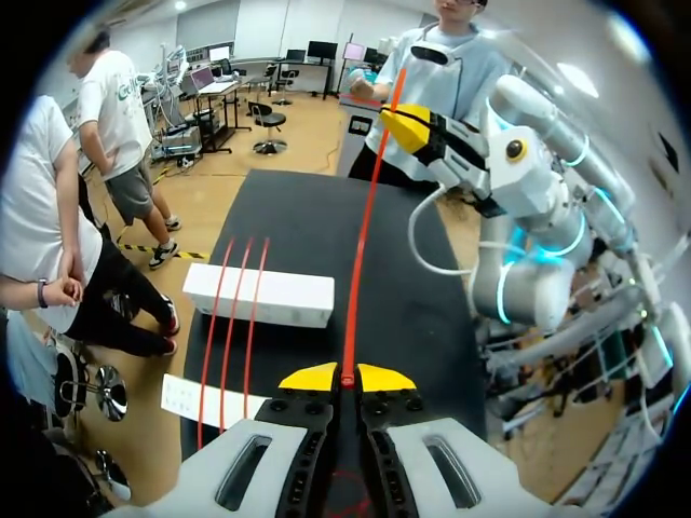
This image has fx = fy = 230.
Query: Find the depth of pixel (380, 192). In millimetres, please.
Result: I'd say 765 mm.
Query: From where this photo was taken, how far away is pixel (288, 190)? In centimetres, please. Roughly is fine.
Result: It's 68 cm away.
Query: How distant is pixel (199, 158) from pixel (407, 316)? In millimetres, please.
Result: approx 2558 mm
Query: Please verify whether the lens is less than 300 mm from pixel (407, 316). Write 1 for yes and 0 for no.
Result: 0
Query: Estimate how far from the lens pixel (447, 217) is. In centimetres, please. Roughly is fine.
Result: About 210 cm.
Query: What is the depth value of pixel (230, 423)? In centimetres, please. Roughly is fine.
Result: 24 cm from the camera.
